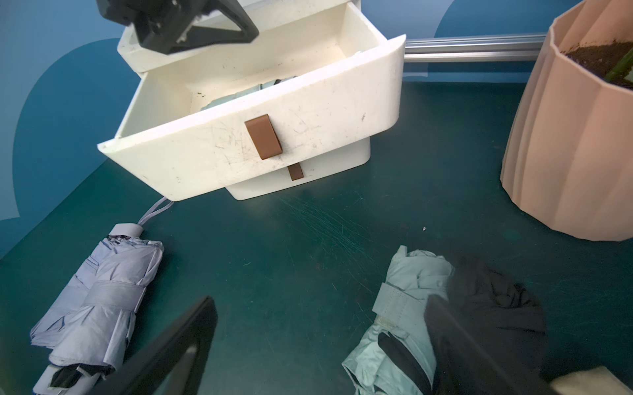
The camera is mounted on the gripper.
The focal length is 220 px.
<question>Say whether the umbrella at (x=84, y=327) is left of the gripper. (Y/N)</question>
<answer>Y</answer>
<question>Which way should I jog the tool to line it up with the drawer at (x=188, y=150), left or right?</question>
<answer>left</answer>
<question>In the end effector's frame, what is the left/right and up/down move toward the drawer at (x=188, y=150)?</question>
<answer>left: 11.8 cm / up: 2.8 cm</answer>
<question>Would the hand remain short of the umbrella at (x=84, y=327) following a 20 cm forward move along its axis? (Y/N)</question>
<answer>N</answer>
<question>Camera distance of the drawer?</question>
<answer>20.2 cm</answer>
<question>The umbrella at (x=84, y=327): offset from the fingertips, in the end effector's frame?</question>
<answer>left: 29.5 cm / down: 18.4 cm / forward: 11.4 cm</answer>
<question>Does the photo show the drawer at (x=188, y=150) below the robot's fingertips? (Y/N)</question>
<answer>N</answer>
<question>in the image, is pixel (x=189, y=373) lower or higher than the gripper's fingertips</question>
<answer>lower</answer>
